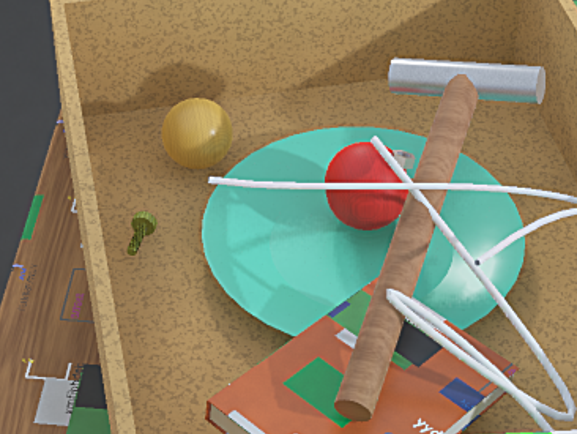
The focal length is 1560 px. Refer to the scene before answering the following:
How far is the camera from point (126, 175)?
124.4 cm

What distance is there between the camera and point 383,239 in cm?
118.9

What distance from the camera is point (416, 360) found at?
1050 millimetres

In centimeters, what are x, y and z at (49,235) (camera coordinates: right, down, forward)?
(-18.4, 1.5, 119.7)

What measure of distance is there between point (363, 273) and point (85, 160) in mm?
227

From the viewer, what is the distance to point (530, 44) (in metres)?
1.30

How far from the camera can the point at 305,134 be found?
125.3 centimetres

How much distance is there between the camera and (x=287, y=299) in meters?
1.14

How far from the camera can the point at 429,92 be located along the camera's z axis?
1.15 m

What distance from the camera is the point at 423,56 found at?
1330 millimetres

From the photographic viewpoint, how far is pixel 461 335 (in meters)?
1.07

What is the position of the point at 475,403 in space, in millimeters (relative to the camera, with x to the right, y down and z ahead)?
(120, 120, 1027)

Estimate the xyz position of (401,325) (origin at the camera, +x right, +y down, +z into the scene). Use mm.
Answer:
(73, 70, 1026)
